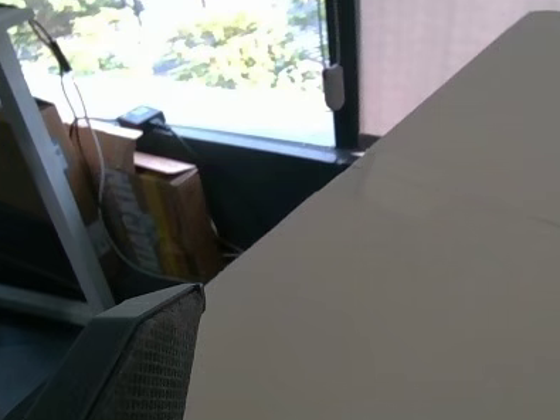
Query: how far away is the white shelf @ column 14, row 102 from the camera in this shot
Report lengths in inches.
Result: 41.1 inches from the camera.
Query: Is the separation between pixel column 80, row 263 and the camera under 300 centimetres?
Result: Yep.
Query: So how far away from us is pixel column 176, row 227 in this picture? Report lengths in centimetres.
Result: Roughly 117.0 centimetres.
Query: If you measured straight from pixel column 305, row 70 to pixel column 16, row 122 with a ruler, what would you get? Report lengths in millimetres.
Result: Straight line: 541 millimetres.
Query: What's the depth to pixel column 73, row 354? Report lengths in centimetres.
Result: I'd estimate 7.2 centimetres.
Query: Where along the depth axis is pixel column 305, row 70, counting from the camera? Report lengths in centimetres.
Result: That's 114.3 centimetres.
